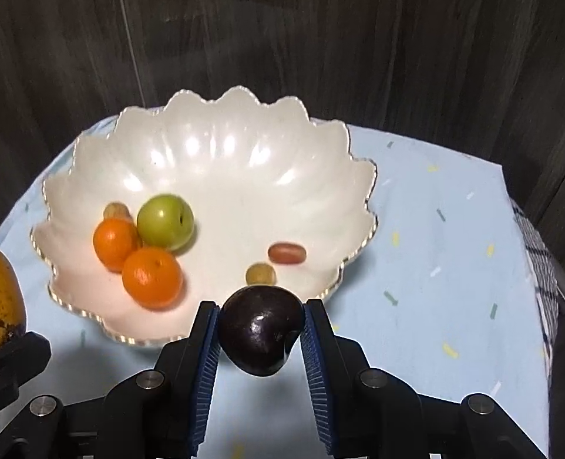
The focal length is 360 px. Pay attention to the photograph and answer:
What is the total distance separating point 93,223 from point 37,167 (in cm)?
34.1

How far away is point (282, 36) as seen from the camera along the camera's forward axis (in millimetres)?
501

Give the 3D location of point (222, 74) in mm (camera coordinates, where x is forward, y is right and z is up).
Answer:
(520, -91, 239)

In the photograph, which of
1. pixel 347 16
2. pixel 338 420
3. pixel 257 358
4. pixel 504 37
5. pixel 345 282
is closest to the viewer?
pixel 338 420

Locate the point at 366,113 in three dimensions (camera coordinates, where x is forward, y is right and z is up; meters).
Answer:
(0.664, 0.165, 0.222)

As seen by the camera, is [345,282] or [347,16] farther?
[347,16]

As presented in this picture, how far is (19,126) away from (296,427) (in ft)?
1.875

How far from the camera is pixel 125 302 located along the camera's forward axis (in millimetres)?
259

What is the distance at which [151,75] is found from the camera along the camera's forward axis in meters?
0.482

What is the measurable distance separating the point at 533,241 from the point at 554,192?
7.9 centimetres

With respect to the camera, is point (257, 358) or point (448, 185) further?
point (448, 185)

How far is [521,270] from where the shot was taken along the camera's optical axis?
0.284 metres

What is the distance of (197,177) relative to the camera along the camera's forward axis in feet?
1.202

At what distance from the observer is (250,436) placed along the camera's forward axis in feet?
0.695

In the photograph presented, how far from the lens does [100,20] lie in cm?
39.0

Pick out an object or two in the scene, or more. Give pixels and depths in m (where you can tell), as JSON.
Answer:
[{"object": "red oval grape-like fruit", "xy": [287, 252], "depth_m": 0.288}, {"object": "round green fruit", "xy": [165, 220], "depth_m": 0.276}, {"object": "small brownish fruit", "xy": [115, 212]}, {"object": "bowl", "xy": [208, 158], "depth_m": 0.372}, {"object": "dark purple round plum", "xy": [262, 328], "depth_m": 0.105}]

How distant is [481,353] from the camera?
242 mm

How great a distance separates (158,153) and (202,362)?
319 millimetres
